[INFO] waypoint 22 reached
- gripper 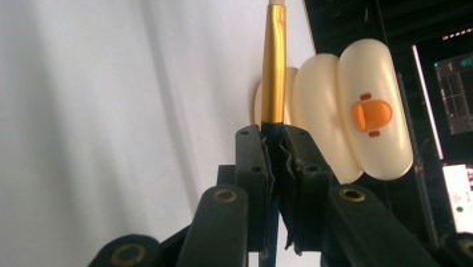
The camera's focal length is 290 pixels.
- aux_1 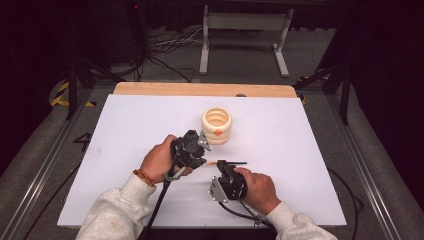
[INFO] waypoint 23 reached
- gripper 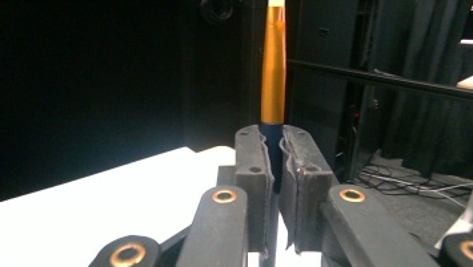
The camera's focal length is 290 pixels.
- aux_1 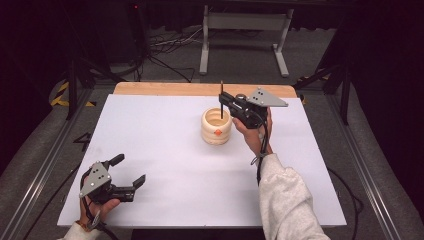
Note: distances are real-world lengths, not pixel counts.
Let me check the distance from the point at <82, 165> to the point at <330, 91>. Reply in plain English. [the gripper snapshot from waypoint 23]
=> From the point at <82, 165> to the point at <330, 91> it is 115.4 cm.
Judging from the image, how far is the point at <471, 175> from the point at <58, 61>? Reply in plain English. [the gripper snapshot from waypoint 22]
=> The segment joining the point at <471, 175> and the point at <58, 61> has a length of 177.5 cm.
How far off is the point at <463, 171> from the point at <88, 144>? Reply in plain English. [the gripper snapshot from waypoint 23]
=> The point at <88, 144> and the point at <463, 171> are 206.2 cm apart.
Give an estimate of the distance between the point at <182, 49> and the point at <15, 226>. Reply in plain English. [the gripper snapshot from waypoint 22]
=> A straight line from the point at <182, 49> to the point at <15, 226> would be 11.4 cm long.
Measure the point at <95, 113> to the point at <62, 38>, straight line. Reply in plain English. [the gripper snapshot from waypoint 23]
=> The point at <62, 38> lies at a distance from the point at <95, 113> of about 28.1 cm.
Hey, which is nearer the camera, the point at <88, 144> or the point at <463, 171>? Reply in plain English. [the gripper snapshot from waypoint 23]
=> Looking at the point at <88, 144> and the point at <463, 171>, the camera sits closer to the point at <88, 144>.
